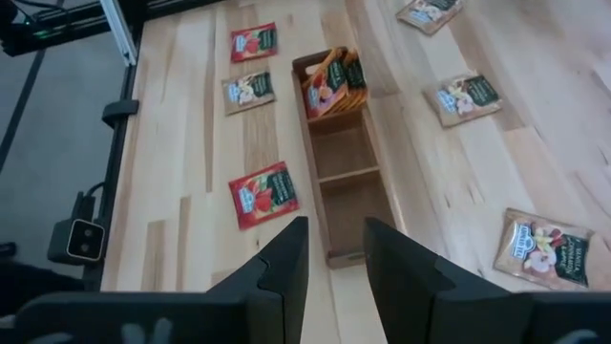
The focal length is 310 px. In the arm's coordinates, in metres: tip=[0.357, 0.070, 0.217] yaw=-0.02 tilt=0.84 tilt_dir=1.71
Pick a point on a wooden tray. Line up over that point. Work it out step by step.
Wooden tray: pixel (350, 197)
Spot straight below the gripper: (356, 292)
Gap right in the picture ≈ 0.000 m
Gap up in the picture ≈ 0.100 m
Picture right, in the arm's axes = (cos(yaw), sin(yaw)) = (cos(-0.02), sin(-0.02)) = (1.000, -0.020)
Picture up, in the arm's axes = (-sin(yaw), cos(yaw)) = (0.020, 1.000)
Move = gap right * picture right + gap up * picture up = 0.000 * (1.000, -0.020) + 0.100 * (0.020, 1.000) = (0.002, 0.100) m
Target = tip + move = (0.357, 0.070) + (0.002, 0.100) = (0.359, 0.170) m
Distance to move = sqrt(0.002^2 + 0.100^2) = 0.100 m
Lined up before the move (within 0.02 m)? 0.100 >= 0.02, so no
